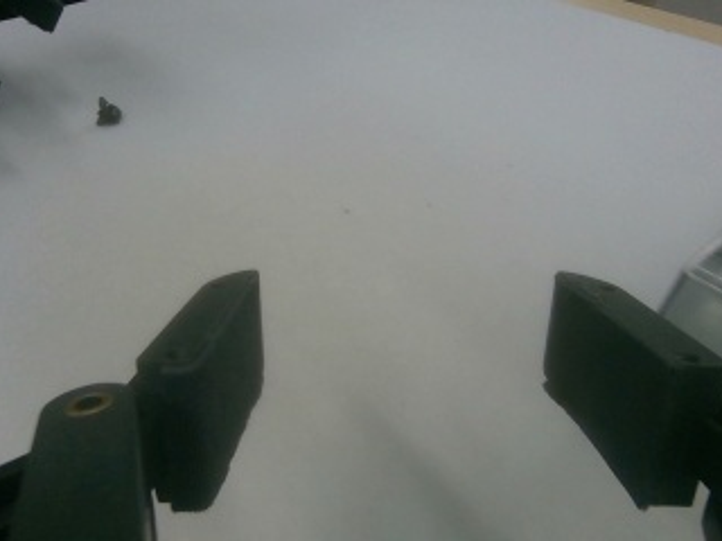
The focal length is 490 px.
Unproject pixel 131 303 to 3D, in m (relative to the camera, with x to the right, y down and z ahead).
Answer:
(-0.093, 0.013, 0.198)

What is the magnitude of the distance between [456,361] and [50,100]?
0.316 metres

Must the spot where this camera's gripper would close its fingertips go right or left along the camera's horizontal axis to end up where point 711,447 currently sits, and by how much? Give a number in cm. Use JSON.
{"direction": "right", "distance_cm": 3.9}

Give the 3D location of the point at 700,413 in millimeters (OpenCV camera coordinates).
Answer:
(47, 20, 67)

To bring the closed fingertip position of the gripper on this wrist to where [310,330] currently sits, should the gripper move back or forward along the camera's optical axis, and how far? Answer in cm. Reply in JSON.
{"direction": "forward", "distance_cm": 7.3}

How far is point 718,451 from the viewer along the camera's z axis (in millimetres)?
65

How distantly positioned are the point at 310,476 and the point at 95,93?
0.984 feet

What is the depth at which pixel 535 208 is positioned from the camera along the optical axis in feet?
0.747

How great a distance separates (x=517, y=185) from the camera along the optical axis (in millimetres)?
240

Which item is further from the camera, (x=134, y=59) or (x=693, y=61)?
(x=134, y=59)

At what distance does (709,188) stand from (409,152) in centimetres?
14.7

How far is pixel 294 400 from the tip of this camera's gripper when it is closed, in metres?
0.073

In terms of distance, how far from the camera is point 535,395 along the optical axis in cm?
16.4

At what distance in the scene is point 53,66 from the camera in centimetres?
35.5

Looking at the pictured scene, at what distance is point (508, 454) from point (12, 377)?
0.175 meters

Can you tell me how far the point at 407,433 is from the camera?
157mm

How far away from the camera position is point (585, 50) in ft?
1.101

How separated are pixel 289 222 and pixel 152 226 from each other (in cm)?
6.6

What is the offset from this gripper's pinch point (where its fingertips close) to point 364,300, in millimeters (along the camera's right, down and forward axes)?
(-7, 6, 82)

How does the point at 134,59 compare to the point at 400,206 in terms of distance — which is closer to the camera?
the point at 400,206

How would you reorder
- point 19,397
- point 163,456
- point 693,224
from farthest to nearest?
point 693,224, point 19,397, point 163,456

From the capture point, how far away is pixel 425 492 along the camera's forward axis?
14.4 cm

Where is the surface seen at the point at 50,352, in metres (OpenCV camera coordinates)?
(-0.117, 0.031, 0.183)

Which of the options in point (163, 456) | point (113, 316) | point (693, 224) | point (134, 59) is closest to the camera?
point (163, 456)

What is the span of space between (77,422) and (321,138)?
0.767ft

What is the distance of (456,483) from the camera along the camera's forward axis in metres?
0.146

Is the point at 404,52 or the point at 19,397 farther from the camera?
the point at 404,52
